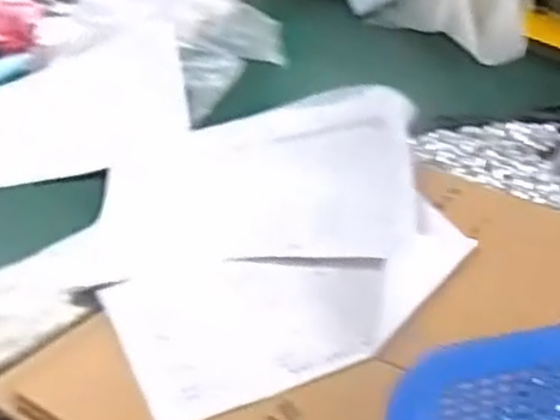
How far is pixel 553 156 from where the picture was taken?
848 millimetres

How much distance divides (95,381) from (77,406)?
2.1cm

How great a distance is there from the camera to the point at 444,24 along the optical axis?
112.4cm

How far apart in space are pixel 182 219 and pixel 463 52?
0.517 meters

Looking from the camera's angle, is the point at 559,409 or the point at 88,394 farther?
the point at 88,394

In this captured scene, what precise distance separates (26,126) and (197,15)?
0.250m

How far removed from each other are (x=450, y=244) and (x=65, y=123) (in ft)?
1.668

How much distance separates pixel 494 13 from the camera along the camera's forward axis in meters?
1.089

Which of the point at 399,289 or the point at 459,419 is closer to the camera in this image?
the point at 459,419

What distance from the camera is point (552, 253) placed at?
0.675 m

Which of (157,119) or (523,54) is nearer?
(157,119)

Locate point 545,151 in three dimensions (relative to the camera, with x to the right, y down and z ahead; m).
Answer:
(0.282, -0.064, 0.857)

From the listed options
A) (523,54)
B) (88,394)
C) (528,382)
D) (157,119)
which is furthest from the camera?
(523,54)

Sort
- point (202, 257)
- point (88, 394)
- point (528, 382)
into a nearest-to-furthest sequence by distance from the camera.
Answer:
point (528, 382) < point (88, 394) < point (202, 257)

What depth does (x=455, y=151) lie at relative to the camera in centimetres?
87.5

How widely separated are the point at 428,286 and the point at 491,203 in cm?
15.9

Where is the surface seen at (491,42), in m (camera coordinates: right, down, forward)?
(0.277, -0.220, 1.076)

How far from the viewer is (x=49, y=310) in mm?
702

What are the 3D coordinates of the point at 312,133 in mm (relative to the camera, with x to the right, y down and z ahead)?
(33, -73, 814)

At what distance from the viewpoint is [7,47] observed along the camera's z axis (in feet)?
3.874

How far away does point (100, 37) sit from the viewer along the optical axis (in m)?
1.119

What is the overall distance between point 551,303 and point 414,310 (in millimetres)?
115

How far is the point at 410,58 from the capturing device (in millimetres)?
1112
